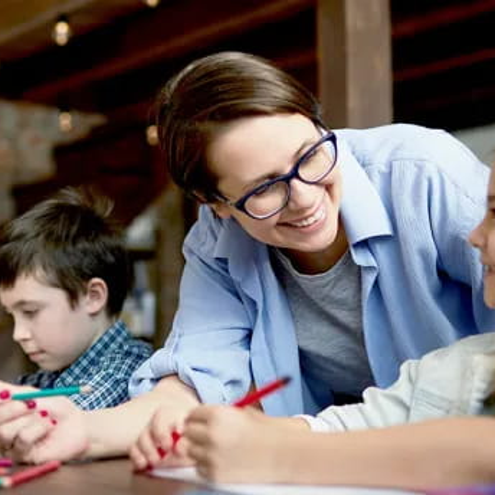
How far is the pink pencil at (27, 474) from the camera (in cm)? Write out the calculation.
Edges: (1, 485), (60, 462)
Real size across the view ≈ 6.0 cm
Apparent size = sqrt((60 - 1)^2 + (485 - 462)^2) = 63 px
Focal length ≈ 980 px
Distance = focal length * real size / apparent size = 980 * 6.0 / 63 = 93.3 cm
